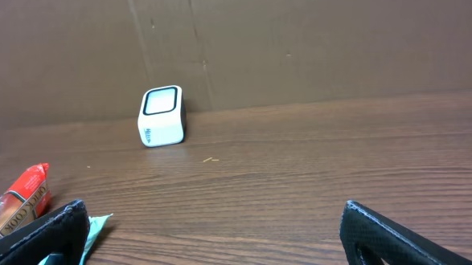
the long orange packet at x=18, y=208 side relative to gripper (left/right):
left
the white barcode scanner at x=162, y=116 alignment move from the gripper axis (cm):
left 10.4, down 14.0
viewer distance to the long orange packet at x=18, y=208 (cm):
35.5
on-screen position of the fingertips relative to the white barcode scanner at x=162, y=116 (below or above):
below
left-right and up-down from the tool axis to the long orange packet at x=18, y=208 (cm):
left 27.0, down 18.8
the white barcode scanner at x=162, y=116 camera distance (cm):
52.3
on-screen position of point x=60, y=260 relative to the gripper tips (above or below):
below
